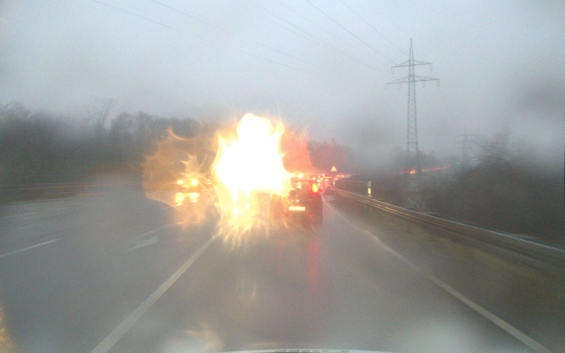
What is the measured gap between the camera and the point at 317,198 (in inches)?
541

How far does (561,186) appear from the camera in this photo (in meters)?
12.5

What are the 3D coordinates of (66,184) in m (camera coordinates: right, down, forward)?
(-13.10, 0.63, 28.24)

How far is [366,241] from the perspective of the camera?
1745 cm

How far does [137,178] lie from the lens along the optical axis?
3644 centimetres

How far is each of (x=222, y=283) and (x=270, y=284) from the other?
673 mm

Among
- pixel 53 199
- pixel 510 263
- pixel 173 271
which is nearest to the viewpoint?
pixel 173 271

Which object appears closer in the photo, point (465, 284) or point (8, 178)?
point (465, 284)

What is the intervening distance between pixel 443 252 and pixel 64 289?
21.2ft

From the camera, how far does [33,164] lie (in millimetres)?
25834

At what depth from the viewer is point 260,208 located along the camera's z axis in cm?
1372

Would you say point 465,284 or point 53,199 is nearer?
point 465,284

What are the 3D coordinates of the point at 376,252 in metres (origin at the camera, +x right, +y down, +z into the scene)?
(3.28, 2.74, 17.36)

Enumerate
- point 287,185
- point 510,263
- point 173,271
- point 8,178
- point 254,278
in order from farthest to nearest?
point 8,178, point 287,185, point 510,263, point 173,271, point 254,278

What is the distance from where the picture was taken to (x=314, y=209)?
13.7 m

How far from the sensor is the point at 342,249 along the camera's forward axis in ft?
31.6

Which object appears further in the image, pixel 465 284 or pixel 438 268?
pixel 438 268

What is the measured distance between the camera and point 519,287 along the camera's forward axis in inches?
249

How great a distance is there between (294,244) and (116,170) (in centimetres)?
2373

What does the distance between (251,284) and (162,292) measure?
3.89ft

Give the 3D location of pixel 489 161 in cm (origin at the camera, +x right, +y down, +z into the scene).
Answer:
(654, -37, 1537)

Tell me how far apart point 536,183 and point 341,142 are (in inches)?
1846

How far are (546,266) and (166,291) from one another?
4811mm
